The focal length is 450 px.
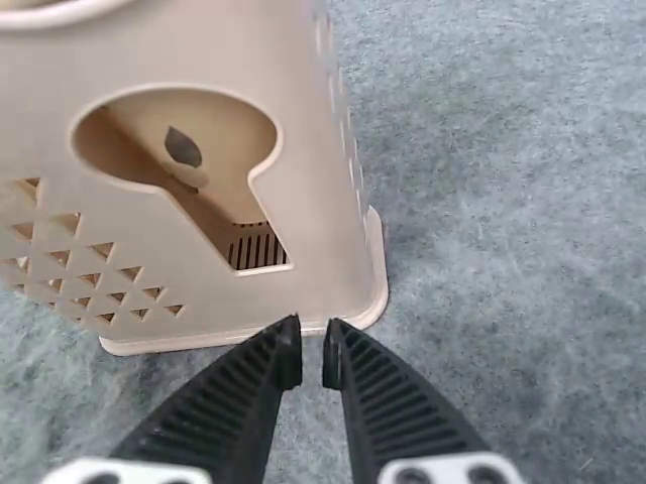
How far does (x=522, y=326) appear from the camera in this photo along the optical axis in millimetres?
179

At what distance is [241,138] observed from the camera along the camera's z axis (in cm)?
12.6

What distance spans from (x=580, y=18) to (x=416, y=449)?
0.956 feet

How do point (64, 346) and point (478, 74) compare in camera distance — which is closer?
point (64, 346)

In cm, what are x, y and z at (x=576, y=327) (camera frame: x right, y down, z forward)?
(9.3, 3.2, 17.4)

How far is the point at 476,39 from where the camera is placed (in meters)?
0.28

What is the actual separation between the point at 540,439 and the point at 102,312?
171 millimetres

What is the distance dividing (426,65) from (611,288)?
17.1 cm

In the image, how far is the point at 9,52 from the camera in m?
0.09

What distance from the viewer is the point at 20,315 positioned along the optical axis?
0.771ft

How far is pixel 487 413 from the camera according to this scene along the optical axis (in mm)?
165

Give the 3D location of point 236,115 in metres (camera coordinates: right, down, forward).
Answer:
(-0.025, -0.033, 0.119)

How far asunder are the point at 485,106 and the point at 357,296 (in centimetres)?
13.7

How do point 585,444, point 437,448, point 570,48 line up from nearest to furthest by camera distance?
point 437,448, point 585,444, point 570,48

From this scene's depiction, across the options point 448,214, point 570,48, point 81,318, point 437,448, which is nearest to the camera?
point 437,448

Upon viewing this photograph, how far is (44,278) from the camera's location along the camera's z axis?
161mm

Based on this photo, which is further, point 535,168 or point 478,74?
point 478,74

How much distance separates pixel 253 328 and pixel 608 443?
0.457 ft

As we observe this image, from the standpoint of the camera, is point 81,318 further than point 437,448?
Yes

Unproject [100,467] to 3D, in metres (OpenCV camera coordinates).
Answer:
(-0.038, 0.037, 0.075)

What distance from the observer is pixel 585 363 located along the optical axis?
167 mm

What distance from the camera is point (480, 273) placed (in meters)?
0.20

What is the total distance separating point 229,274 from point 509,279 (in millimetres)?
114
